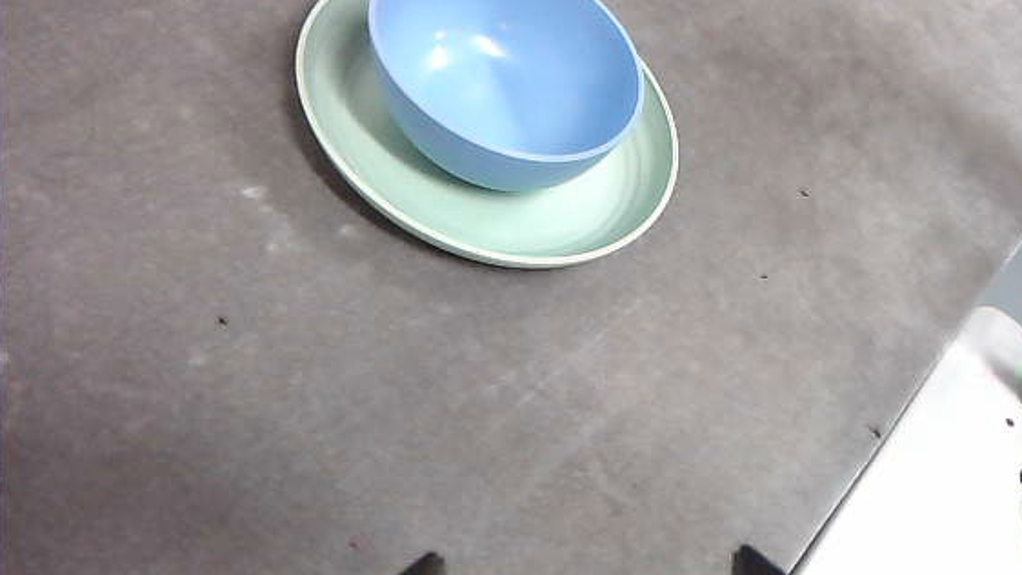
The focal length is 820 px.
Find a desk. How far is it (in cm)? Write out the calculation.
Pixel: (542, 412)
Opposite edges: (10, 374), (921, 374)
Apparent span = 921 - 10 = 911 px
Real span ≈ 44.2 cm
Distance = focal length * real span / apparent span = 820 * 44.2 / 911 = 39.8 cm
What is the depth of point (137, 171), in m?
0.361
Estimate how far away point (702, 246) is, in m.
0.468
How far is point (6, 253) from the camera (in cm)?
32.4
